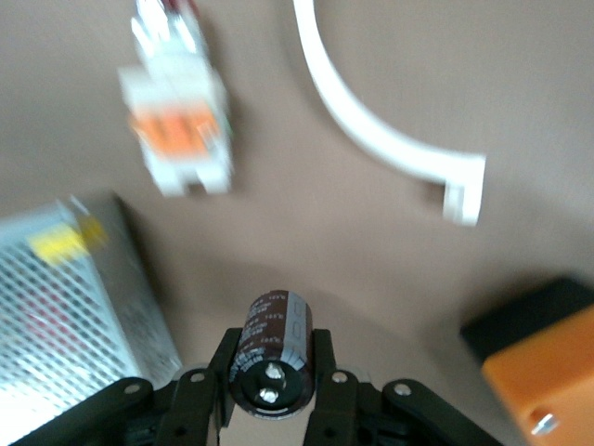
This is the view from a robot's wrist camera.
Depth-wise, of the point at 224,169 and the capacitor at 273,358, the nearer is the capacitor at 273,358.
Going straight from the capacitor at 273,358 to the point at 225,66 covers 13.3 cm.
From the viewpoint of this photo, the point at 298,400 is 12.5 cm away.
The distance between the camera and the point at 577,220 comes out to 18.5 cm.
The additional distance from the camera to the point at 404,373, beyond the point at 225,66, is 3.8 cm.
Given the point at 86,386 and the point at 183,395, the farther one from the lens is the point at 86,386.
